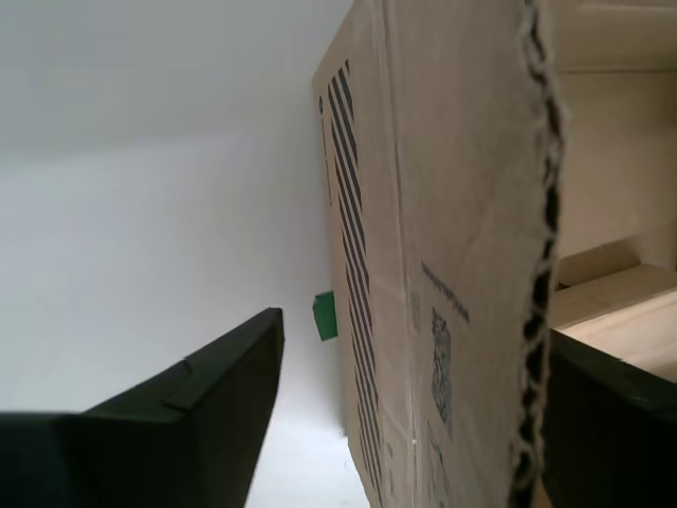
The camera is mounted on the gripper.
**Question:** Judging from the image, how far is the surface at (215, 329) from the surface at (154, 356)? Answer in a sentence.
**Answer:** distance from the surface at (215, 329) to the surface at (154, 356) is roughly 0.031 m

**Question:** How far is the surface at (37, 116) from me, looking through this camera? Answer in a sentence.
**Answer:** The distance from the camera to the surface at (37, 116) is 0.175 m.

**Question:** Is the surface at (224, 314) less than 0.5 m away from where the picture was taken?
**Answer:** yes

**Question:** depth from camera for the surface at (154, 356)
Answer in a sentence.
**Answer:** Along the camera's viewing axis, the surface at (154, 356) is 0.205 m out.

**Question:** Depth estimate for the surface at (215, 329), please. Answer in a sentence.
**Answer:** From the viewpoint of this photo, the surface at (215, 329) is 0.210 m away.

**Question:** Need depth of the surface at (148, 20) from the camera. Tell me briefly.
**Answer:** The scene depth at the surface at (148, 20) is 0.179 m.

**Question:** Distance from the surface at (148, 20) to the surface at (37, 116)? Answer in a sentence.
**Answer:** As the crow flies, the surface at (37, 116) to the surface at (148, 20) is 0.062 m.

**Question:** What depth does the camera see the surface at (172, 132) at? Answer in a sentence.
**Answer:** The z-distance from the camera to the surface at (172, 132) is 0.189 m.

